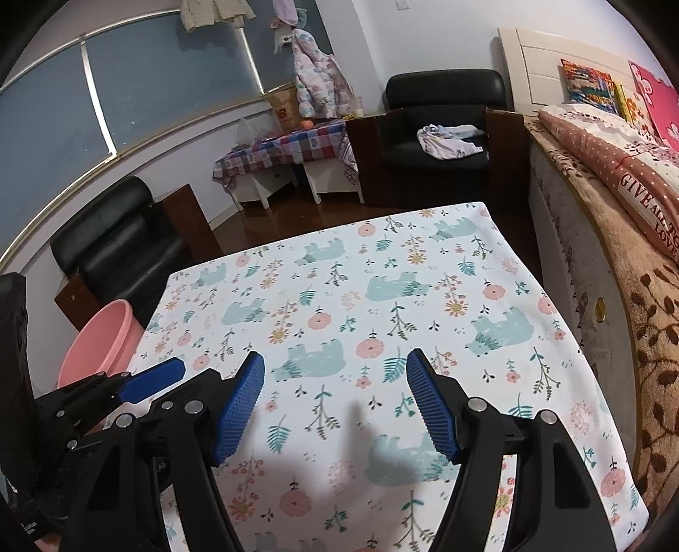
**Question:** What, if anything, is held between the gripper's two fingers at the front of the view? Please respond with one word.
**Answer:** Nothing

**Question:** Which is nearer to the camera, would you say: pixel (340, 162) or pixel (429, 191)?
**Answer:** pixel (429, 191)

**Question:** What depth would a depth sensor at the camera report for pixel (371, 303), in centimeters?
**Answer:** 26 cm

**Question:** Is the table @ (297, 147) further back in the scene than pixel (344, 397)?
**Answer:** yes

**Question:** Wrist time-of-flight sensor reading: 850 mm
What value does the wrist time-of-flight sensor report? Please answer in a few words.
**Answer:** It reports 850 mm.

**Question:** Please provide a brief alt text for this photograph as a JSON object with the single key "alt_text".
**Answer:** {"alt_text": "A robot gripper above a table covered with a bear and floral print cloth, with armchairs and a bed in the room beyond."}

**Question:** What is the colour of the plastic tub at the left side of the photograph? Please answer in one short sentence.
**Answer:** The plastic tub is pink.

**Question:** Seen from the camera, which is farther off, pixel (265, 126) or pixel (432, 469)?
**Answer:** pixel (265, 126)

